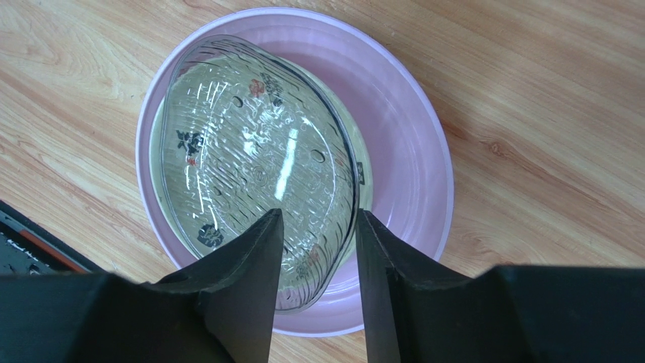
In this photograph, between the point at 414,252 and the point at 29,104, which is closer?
the point at 414,252

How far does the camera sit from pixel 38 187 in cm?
29.4

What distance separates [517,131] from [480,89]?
0.030m

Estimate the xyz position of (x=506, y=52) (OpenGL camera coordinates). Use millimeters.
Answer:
(95, 64, -162)

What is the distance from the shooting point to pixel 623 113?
0.155m

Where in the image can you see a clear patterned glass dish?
(250, 143)

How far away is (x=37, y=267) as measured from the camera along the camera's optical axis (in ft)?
1.070

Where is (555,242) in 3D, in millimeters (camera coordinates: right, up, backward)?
(133, -35, -180)

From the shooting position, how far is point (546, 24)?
0.154m

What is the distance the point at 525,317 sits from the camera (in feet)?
0.103

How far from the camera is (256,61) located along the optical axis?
0.587 feet

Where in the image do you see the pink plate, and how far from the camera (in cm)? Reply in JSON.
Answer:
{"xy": [401, 136], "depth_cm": 17.9}

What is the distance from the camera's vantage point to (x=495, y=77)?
0.546ft

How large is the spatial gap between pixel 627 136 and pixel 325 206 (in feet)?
0.512

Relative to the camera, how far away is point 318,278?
0.675ft

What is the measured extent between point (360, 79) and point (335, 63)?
0.016 meters

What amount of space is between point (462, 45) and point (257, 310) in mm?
159

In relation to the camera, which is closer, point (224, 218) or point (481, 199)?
point (481, 199)

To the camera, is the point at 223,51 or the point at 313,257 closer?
the point at 223,51
